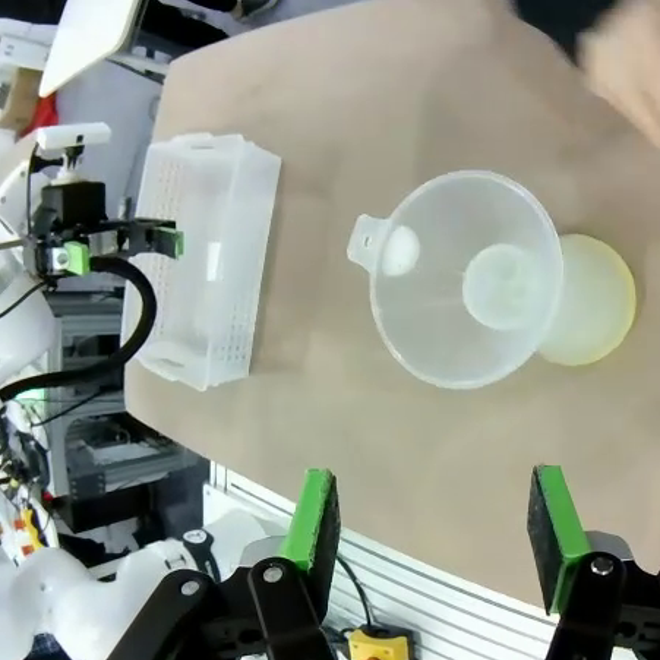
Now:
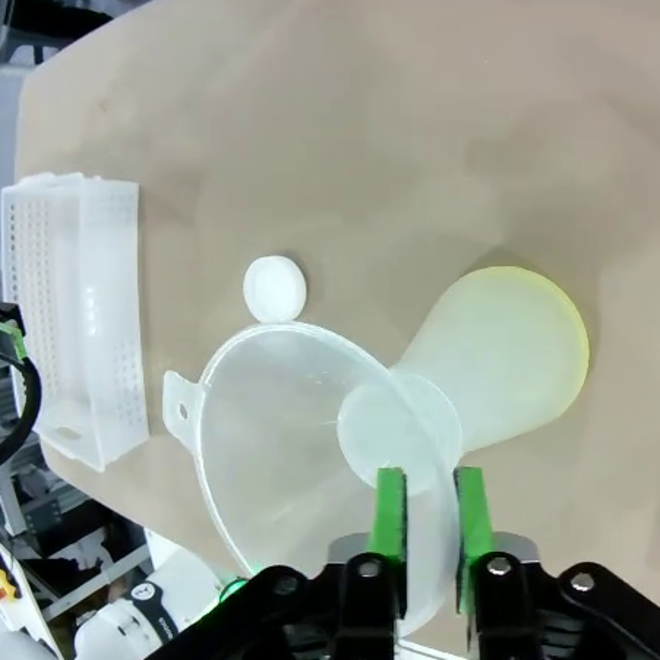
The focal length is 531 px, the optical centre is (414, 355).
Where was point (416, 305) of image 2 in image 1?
hidden
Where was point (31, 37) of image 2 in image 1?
[151, 38]
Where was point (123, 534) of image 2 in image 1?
[157, 527]
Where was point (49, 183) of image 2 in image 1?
[199, 144]
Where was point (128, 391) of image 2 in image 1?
[238, 334]
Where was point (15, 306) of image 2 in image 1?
[171, 222]
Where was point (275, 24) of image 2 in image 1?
[416, 47]
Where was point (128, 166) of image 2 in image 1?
[272, 144]
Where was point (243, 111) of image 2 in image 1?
[383, 111]
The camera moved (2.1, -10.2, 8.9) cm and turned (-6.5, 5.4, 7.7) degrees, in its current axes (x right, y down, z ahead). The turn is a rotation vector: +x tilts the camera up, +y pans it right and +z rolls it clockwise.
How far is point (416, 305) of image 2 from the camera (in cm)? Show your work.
Same point in image 1: hidden, so can't triangulate
Depth ≈ 35.6 cm
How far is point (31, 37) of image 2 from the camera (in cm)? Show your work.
Same point in image 1: (151, 38)
Lens distortion: too large to triangulate
Depth ≈ 111.1 cm
